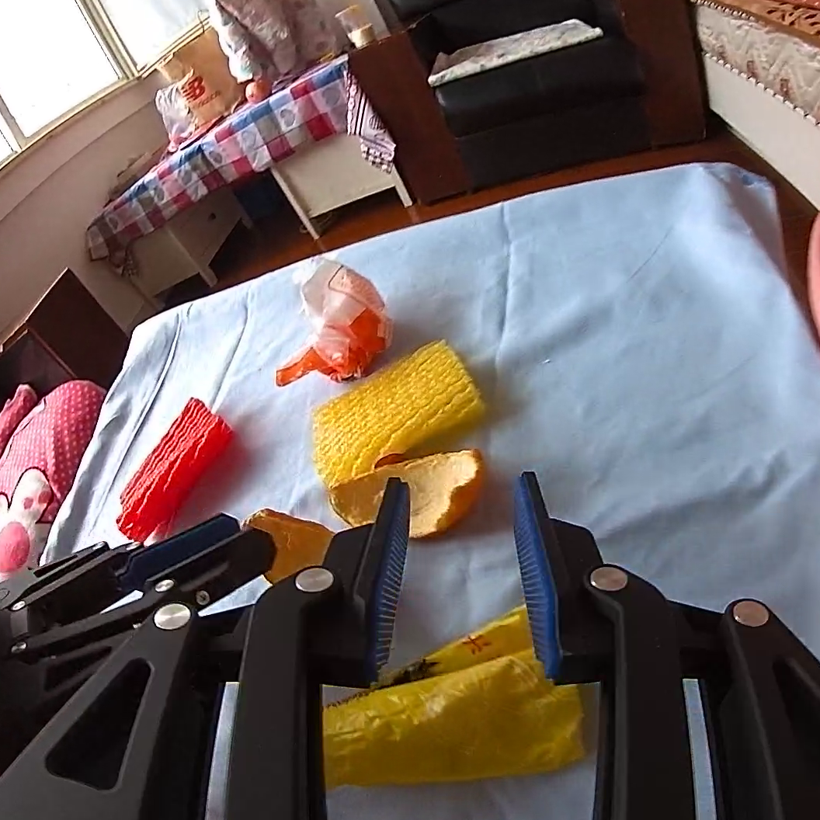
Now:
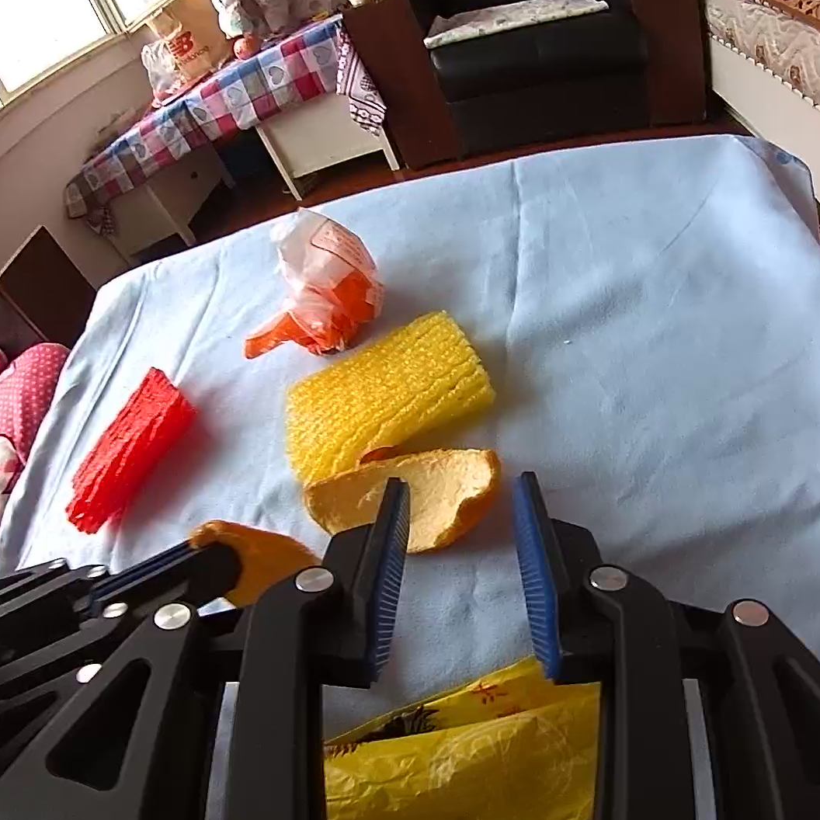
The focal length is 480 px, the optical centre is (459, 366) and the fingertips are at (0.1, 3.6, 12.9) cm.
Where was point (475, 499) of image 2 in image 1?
[464, 486]
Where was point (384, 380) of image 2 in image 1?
[393, 399]
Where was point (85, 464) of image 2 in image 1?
[133, 482]
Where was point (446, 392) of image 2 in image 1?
[444, 406]
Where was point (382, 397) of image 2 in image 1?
[391, 413]
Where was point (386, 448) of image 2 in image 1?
[395, 454]
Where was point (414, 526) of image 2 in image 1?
[418, 518]
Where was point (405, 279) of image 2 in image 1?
[411, 314]
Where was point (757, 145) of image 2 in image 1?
[723, 170]
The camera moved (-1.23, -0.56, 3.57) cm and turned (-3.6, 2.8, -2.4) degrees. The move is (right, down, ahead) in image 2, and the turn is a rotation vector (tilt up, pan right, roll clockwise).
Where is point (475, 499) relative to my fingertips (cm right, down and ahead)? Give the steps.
In image 1: (464, 486)
Lens distortion: small
Corrected for the turn = (464, 486) rotated by (3.6, -2.8, 2.4) degrees = (436, 454)
Shift in y = 454 − 499 = -45 px
Pixels from centre = 454 − 366 = 88 px
Depth = (focal length × move down − pixels from centre × move ahead) / shift = (480 × (-0.56) − 88 × 3.57) / (-45) = (-268.8 − 314.16) / (-45) = -582.96 / (-45) = 13.0 cm
Right of the camera = (x − centre x) × depth / focal length = (475 − 459) × 13.0 / 480 = 0.4 cm
Down from the camera = (y − centre y) × depth / focal length = (499 − 366) × 13.0 / 480 = 3.6 cm
Offset = (right, down, depth) − fingertips = (0.4, 3.6, 13.0) − (0.1, 3.6, 12.9) = (0.3, 0.0, 0.1) cm
Would closing now pinch that exact spot? yes
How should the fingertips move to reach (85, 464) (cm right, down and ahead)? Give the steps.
In image 1: (133, 482)
Lens distortion: too large to triangulate
Depth ≈ 20.1 cm
Right of the camera ≈ -20.7 cm
Down from the camera ≈ 5.4 cm
Offset = (right, down, depth) − fingertips = (-20.7, 5.4, 20.1) − (0.1, 3.6, 12.9) = (-20.8, 1.8, 7.2) cm
Would closing now pinch that exact spot? no
